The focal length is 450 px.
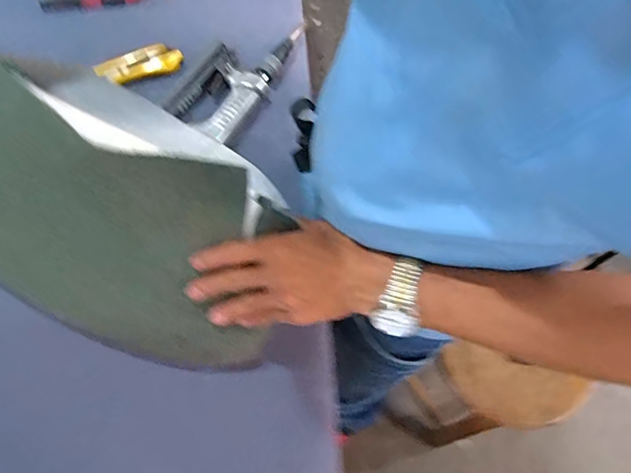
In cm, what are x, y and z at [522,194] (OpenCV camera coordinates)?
(11.3, -2.3, 25.5)

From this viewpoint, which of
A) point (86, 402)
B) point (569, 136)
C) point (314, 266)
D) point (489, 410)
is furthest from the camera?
point (489, 410)

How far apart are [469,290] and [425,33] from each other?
18.7cm

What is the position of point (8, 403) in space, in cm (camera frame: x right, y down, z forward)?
(-40.6, 22.0, 58.0)

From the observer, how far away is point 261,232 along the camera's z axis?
16.14 inches

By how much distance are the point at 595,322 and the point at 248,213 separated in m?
0.279

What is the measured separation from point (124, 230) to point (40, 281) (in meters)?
0.116

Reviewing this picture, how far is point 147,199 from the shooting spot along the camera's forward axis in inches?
15.78

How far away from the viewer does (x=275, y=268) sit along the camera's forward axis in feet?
1.262

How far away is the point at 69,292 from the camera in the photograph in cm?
44.0

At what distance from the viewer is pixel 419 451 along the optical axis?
1157 mm

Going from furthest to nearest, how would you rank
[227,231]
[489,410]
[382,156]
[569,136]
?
[489,410] > [227,231] > [382,156] > [569,136]

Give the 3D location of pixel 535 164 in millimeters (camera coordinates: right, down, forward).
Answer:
(110, -36, 233)

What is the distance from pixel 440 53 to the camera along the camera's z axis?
24.9 cm

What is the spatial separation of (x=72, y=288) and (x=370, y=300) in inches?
11.55

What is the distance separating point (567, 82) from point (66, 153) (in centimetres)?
38.3

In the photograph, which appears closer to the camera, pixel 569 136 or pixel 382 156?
pixel 569 136

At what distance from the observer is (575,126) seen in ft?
0.669

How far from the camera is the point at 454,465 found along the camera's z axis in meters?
1.164

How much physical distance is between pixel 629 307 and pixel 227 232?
0.313m

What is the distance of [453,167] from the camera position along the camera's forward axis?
0.918 ft

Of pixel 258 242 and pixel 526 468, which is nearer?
pixel 258 242

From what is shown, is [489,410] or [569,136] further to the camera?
[489,410]
